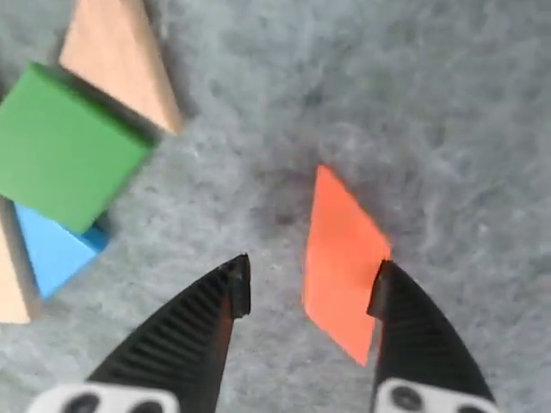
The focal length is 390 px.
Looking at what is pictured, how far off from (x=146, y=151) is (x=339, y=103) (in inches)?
2.27

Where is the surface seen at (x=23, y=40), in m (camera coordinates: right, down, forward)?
(-0.068, -0.045, 0.108)

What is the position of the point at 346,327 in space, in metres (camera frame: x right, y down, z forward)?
(0.027, 0.046, 0.143)

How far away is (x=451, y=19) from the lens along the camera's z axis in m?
0.100

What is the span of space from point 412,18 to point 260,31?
3.9 cm

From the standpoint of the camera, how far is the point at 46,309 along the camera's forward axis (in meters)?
0.154

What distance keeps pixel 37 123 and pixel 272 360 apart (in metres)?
0.120

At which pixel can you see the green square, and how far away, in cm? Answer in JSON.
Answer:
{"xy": [65, 148], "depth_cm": 11.2}

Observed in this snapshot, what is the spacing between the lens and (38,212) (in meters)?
0.121

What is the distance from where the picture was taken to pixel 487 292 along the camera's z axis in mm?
139

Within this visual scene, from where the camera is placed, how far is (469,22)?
0.100m

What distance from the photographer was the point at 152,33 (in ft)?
0.345

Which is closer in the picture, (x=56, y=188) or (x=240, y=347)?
(x=56, y=188)

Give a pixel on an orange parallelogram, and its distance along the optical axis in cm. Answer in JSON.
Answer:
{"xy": [344, 261], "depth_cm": 13.1}

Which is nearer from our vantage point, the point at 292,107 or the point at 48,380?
the point at 292,107

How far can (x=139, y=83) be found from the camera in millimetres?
104

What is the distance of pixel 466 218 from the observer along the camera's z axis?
0.413 ft

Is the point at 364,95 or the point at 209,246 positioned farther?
the point at 209,246

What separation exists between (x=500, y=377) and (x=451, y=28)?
13.6cm
